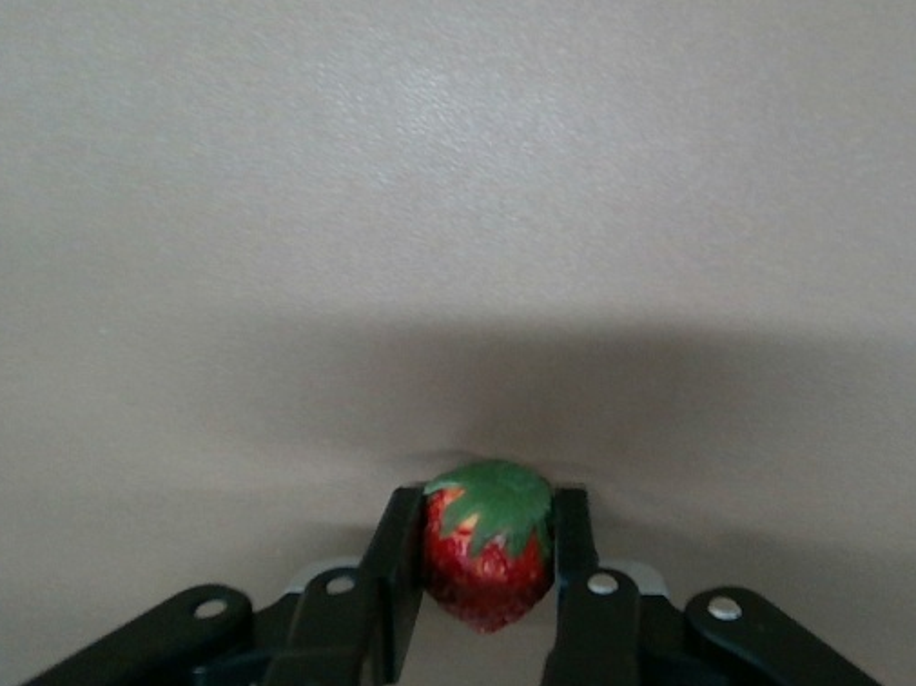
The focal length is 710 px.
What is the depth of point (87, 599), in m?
0.166
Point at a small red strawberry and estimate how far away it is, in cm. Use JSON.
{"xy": [487, 510], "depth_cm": 14.2}
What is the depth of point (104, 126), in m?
0.163
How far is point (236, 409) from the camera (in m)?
0.164
